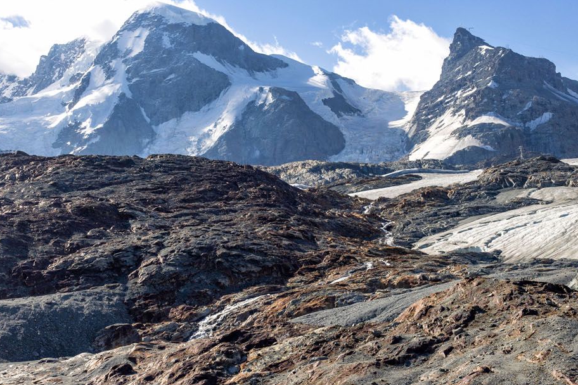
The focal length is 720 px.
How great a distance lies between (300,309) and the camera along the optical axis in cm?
5244

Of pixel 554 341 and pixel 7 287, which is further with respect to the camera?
pixel 7 287

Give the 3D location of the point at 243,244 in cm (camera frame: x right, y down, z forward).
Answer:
(-498, 564, 7813)

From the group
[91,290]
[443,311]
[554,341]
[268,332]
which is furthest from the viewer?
[91,290]

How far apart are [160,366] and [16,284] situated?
3696 centimetres

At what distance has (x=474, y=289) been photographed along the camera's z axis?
127ft

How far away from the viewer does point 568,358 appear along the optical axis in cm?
2823

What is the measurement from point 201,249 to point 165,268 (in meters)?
5.26

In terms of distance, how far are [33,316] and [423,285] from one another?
33.3 meters

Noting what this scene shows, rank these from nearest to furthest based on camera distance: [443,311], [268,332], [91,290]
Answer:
[443,311] → [268,332] → [91,290]

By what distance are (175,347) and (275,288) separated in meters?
19.6

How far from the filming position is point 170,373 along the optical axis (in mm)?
40300

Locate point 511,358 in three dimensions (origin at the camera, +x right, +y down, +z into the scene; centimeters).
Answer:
(934, 698, 2986)

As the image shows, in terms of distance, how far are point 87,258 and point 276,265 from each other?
66.0 ft

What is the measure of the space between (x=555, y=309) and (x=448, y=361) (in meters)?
6.27

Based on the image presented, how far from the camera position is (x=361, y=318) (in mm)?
44832

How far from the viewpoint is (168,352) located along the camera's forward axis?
4532 cm

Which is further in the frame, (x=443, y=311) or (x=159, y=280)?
(x=159, y=280)

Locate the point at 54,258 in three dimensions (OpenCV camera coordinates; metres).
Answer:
(-25.16, 7.07, 77.32)

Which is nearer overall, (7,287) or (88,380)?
(88,380)

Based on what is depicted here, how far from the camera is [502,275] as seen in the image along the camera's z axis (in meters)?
67.1

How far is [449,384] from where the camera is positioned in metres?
28.9

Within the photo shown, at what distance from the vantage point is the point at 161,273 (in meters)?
71.6
